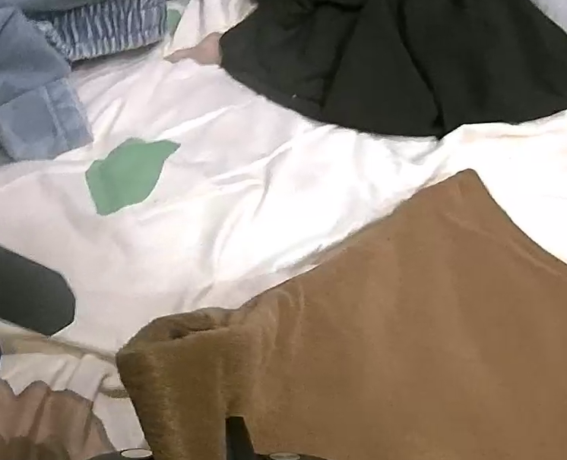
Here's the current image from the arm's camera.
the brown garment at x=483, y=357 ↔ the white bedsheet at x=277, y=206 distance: 13.6 cm.
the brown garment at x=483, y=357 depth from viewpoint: 27.5 cm.
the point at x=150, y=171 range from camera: 30.7 cm.
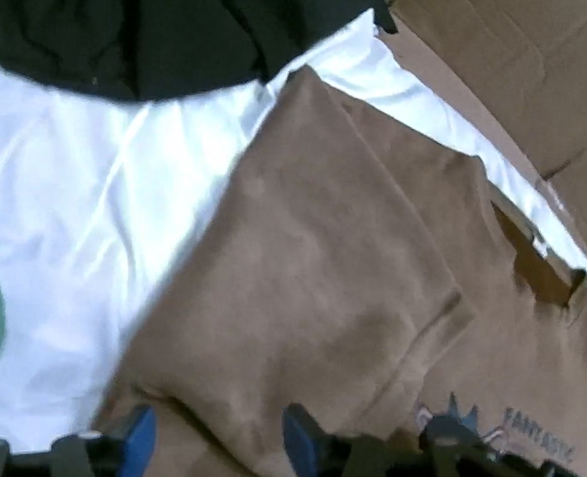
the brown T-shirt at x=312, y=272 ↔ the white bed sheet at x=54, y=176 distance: 13.7 cm.
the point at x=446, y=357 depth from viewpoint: 27.0 cm.
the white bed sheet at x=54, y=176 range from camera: 18.4 cm.
